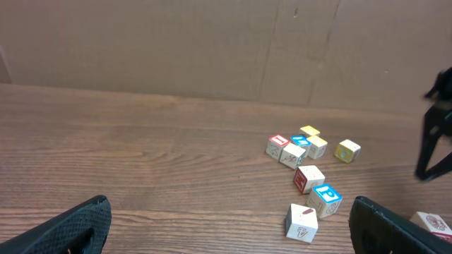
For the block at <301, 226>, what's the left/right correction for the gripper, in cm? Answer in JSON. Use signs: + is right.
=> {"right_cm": 8.7}
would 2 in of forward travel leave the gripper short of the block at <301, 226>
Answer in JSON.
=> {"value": true}
